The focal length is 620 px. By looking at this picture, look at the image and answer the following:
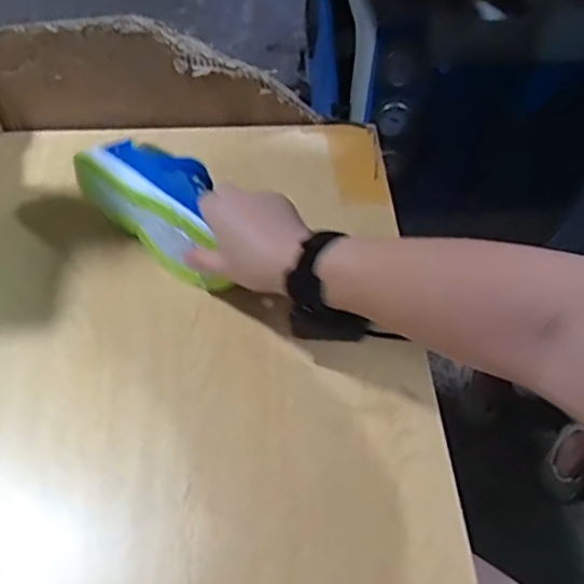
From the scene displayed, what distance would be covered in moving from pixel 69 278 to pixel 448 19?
0.842m

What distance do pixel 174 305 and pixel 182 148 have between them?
22.5 centimetres

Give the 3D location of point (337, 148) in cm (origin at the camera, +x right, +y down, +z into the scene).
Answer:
(5.7, -17.9, 77.6)

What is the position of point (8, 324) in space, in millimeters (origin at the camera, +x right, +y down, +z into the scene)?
(-276, 32, 606)

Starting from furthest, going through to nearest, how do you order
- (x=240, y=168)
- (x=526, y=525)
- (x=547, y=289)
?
(x=526, y=525), (x=240, y=168), (x=547, y=289)

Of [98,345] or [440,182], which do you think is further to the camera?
[440,182]

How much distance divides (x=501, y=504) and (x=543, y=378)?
3.404 ft

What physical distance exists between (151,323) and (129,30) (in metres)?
0.346

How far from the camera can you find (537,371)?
399mm

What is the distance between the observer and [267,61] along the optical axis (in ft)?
8.328

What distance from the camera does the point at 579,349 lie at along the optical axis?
378 mm

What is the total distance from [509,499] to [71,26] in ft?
3.892

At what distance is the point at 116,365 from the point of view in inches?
22.78

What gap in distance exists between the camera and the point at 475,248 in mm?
443

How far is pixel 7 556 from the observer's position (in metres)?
0.470

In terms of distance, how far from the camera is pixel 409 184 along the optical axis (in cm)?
143.5

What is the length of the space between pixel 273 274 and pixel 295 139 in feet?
1.014

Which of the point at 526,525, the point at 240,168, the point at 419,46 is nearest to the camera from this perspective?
the point at 240,168

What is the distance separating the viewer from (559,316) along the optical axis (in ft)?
1.245

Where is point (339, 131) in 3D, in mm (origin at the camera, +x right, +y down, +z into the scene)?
(61, -204, 793)

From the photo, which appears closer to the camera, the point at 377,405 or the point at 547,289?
the point at 547,289

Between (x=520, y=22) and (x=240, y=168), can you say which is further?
(x=520, y=22)

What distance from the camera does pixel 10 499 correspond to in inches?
19.73
